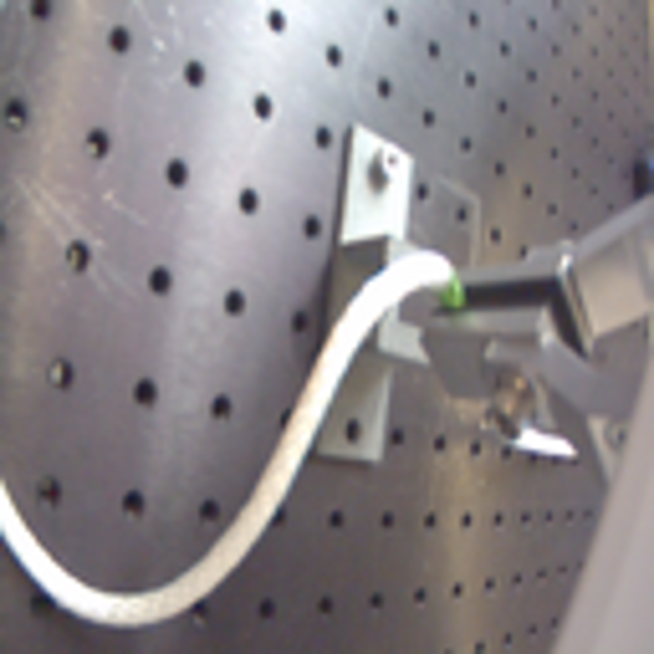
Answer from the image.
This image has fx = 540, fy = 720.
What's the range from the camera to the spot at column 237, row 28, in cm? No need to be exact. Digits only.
16

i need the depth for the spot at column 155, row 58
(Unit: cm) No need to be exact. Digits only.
14

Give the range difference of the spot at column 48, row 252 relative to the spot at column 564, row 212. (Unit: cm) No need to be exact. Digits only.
-15

